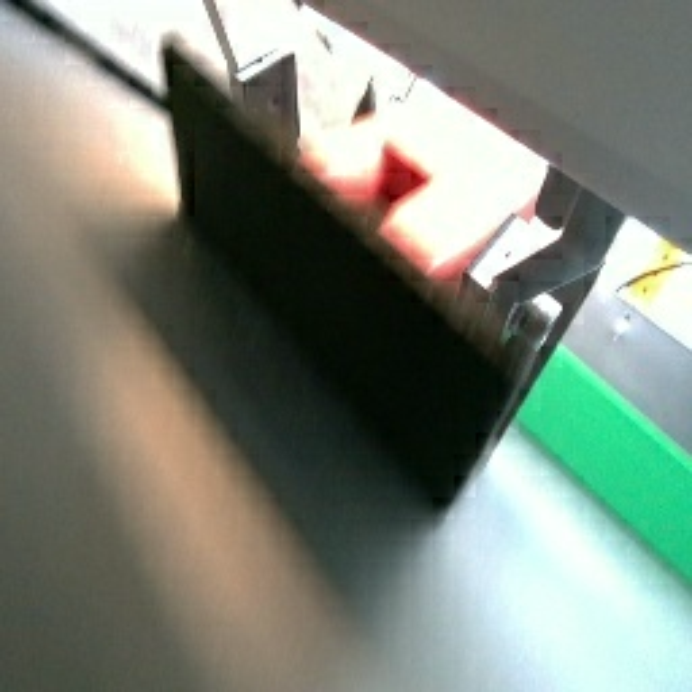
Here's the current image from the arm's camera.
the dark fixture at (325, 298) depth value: 0.110 meters
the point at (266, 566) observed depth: 0.059 meters
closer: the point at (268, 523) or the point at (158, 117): the point at (268, 523)
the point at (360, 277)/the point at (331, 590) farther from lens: the point at (360, 277)
